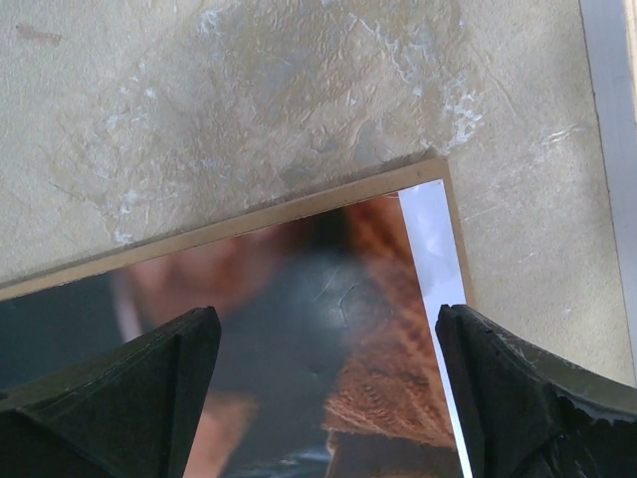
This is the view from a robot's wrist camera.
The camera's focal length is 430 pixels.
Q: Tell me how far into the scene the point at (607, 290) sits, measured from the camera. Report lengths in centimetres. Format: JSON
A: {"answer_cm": 16.8}
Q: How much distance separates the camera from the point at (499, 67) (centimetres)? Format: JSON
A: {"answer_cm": 13.7}
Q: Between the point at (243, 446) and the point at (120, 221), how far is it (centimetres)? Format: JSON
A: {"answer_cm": 11.3}
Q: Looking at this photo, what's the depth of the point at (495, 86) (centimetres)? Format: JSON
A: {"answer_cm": 13.9}
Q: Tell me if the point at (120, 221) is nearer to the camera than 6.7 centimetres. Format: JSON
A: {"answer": false}
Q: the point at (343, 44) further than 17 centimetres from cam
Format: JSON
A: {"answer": false}
